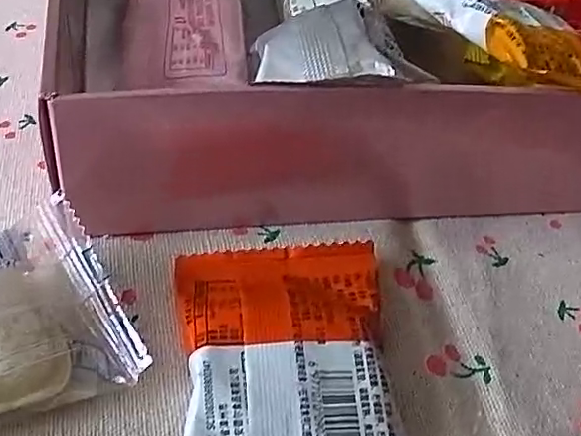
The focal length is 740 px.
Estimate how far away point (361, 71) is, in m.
0.163
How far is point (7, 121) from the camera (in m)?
0.224
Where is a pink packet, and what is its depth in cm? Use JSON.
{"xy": [181, 20], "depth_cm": 20.9}
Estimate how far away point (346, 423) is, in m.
0.147
